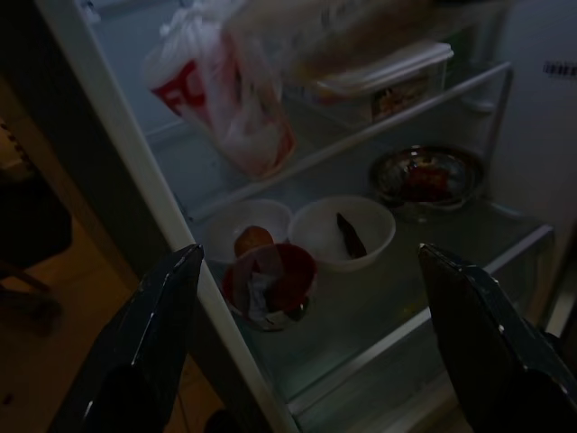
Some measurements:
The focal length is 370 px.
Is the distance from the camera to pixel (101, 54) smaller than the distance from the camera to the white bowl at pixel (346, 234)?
yes
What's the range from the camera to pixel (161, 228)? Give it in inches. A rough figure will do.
8 inches
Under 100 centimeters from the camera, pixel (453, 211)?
yes
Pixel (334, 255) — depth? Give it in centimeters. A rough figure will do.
56 centimeters
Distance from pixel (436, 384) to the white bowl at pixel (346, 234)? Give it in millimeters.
292 millimeters
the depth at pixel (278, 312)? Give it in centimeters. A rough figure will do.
43 centimeters
